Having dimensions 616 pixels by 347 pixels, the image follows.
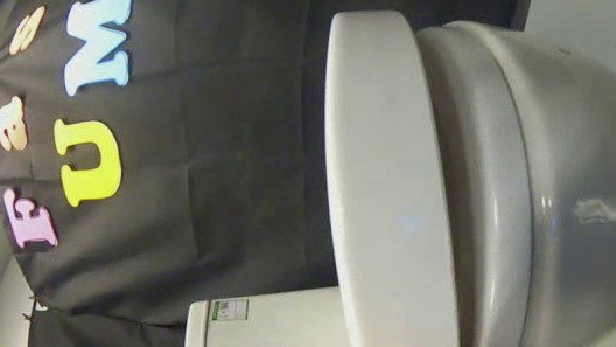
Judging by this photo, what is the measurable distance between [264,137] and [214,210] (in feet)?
1.024

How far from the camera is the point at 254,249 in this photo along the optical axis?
1.230m

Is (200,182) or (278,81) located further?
(200,182)

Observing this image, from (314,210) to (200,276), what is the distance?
50.6cm

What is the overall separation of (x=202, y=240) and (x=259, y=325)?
76.7 centimetres

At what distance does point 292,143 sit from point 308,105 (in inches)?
4.96

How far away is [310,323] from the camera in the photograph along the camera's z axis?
500mm

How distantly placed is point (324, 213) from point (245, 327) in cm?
67.3

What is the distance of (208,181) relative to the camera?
3.782 ft

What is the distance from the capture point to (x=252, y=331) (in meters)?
0.512

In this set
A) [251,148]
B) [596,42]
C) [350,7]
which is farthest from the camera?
[251,148]

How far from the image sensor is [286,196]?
1149mm

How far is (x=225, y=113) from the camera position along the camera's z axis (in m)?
1.060

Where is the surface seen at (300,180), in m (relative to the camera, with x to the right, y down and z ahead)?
(-0.022, 0.022, 1.125)

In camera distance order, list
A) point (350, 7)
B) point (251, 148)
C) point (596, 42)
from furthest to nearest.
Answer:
point (251, 148) → point (350, 7) → point (596, 42)

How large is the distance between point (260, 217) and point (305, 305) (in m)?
0.672

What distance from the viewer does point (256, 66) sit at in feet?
3.256

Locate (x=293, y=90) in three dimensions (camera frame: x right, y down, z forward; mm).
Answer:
(-55, -248, 1012)

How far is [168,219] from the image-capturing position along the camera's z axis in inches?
47.89

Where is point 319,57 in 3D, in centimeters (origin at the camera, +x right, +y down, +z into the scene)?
(0.2, -33.8, 96.5)

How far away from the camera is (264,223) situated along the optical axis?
1.192 meters

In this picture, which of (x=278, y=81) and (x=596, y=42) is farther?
(x=278, y=81)

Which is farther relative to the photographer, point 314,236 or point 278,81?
point 314,236
